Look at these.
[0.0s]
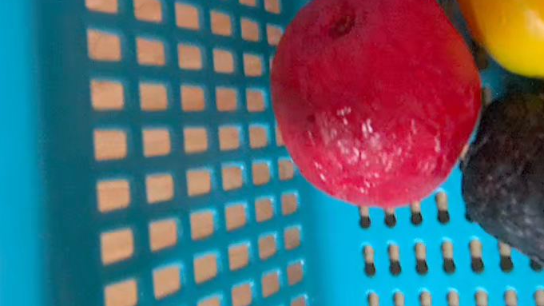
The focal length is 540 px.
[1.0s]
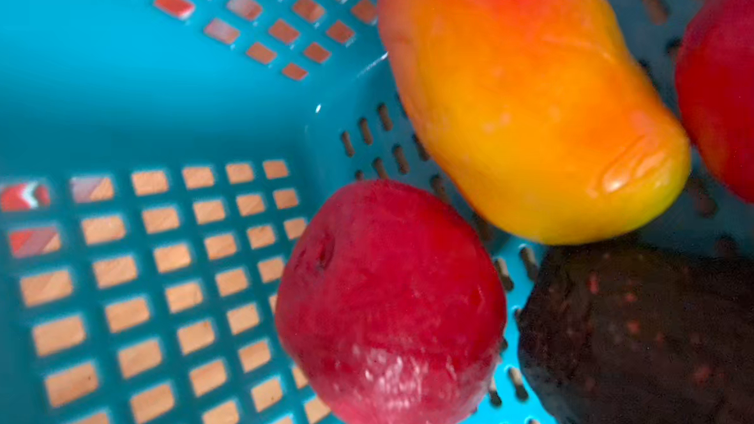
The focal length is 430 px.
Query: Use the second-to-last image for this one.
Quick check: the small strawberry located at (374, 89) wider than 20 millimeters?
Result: Yes.
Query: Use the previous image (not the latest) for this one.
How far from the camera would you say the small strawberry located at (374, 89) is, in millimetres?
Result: 132 millimeters.
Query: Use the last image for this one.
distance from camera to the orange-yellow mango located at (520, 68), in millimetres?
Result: 84 millimeters.
